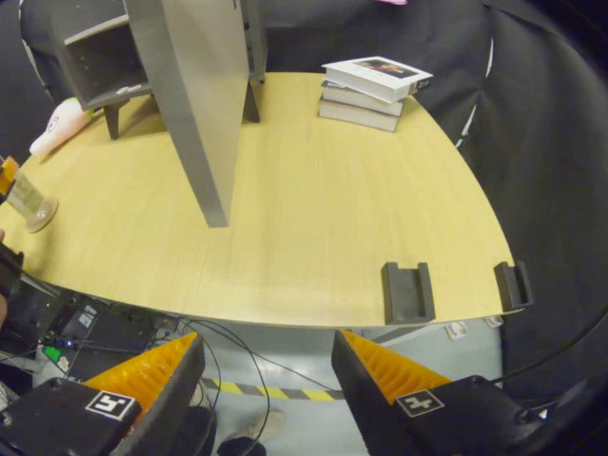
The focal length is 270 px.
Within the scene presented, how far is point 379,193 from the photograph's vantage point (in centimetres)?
36.5

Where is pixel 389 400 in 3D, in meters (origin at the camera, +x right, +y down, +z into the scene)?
(0.036, 0.072, 0.076)

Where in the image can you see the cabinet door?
(190, 58)

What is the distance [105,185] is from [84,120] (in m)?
0.366

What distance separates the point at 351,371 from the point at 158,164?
1.423 ft

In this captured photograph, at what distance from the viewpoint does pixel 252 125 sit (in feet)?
1.529

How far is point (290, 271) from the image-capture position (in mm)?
282

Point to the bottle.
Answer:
(20, 191)

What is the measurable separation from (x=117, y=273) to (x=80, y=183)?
0.270 m

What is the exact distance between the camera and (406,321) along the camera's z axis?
0.787 feet

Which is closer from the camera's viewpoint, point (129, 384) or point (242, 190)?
point (129, 384)

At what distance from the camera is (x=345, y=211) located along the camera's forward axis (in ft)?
1.116

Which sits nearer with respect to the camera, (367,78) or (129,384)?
(129,384)

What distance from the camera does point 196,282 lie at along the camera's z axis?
26.5 cm

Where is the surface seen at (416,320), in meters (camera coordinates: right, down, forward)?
(0.119, 0.104, 0.241)

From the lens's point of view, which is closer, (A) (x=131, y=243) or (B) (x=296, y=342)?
(A) (x=131, y=243)

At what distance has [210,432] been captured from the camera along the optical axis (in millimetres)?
607

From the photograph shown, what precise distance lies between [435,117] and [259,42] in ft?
2.691

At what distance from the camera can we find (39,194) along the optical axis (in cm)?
30.4
